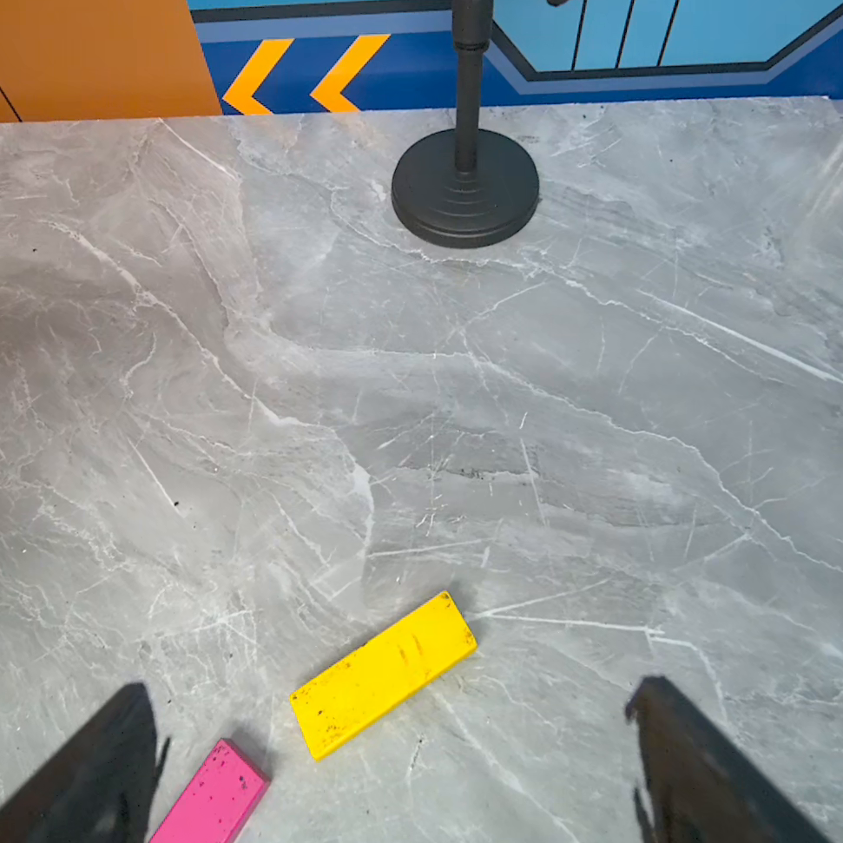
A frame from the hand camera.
**Question:** What side-to-side motion aligns the claw with the yellow block at (342,702)? (Unit: cm) Return JSON. Count right as positive.
**Answer:** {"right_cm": -3}

**Question:** Is the round black stand at (464,210) sitting left or right of the fingertips? Return JSON.
**Answer:** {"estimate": "right"}

**Question:** What's the offset between my fingertips and the pink block at (192,839), per axis of my own frame? (Unit: cm) Return JSON. Count right and down and forward as positive.
**Answer:** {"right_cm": -9, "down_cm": 19, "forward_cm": 8}

**Question:** how far forward must the claw go to be level with the yellow block at (342,702)
(Unit: cm) Return JSON.
**Answer:** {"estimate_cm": 12}

